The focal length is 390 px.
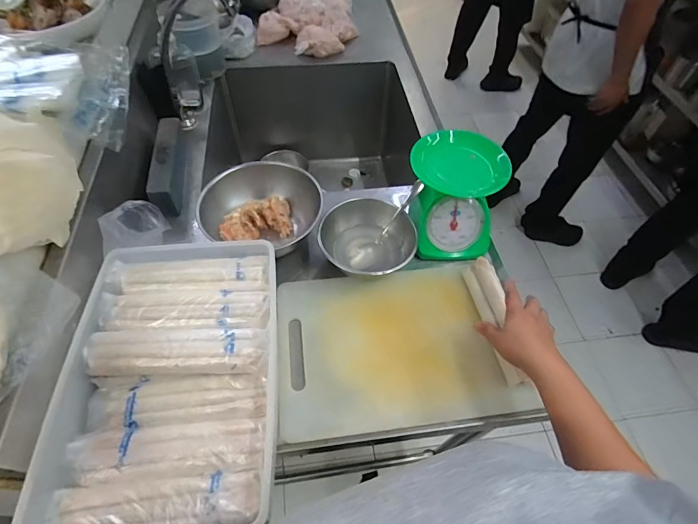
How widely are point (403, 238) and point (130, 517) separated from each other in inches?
21.86

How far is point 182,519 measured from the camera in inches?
16.93

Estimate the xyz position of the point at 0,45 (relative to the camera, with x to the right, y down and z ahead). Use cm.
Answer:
(-52.8, -32.8, 58.6)

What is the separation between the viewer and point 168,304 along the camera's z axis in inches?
22.27

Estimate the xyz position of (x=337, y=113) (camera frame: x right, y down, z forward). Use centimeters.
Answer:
(-4.0, -50.2, 131.1)

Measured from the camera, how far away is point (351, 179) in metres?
1.34

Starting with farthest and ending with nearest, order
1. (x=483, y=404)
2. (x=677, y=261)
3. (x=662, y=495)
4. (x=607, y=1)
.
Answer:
(x=677, y=261) > (x=607, y=1) > (x=483, y=404) > (x=662, y=495)

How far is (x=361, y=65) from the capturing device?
3.873 ft

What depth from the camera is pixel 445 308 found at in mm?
654

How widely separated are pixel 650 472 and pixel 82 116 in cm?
87.4

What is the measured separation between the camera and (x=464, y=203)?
0.70m

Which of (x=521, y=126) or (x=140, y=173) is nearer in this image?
(x=140, y=173)

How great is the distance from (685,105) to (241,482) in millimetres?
2273

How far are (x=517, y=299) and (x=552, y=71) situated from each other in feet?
4.27

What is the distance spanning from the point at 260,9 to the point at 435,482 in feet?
4.75

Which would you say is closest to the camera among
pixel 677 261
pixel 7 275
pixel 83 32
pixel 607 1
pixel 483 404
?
pixel 7 275

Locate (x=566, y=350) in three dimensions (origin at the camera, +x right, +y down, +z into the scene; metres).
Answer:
(0.898, 0.364, 1.603)

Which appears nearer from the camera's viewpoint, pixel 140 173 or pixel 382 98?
pixel 140 173

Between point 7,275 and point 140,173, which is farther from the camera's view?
point 140,173

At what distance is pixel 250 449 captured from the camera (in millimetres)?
470

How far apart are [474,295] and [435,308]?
0.243 feet

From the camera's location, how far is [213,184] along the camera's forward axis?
0.70 m

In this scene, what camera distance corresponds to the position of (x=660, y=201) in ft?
6.56
